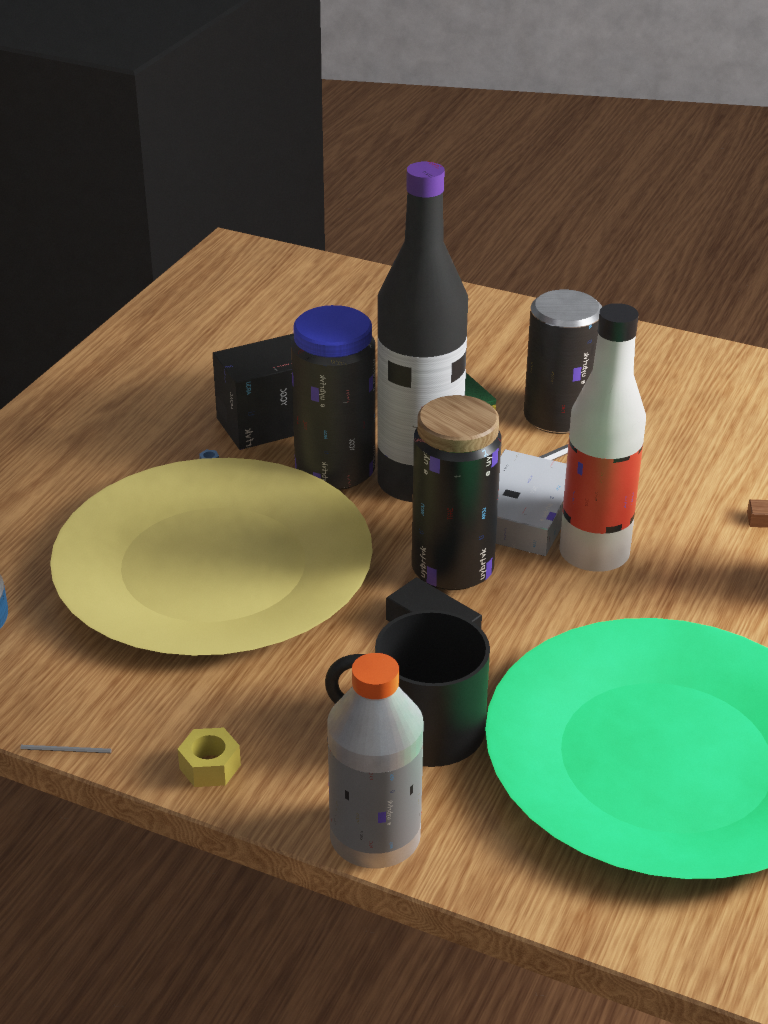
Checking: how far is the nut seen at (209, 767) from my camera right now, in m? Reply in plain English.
Around 1.16 meters.

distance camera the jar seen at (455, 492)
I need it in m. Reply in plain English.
Its depth is about 1.28 meters.

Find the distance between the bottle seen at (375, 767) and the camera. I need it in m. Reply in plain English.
Somewhere near 1.05 meters.

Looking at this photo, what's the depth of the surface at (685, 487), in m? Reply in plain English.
Looks like 1.47 meters.

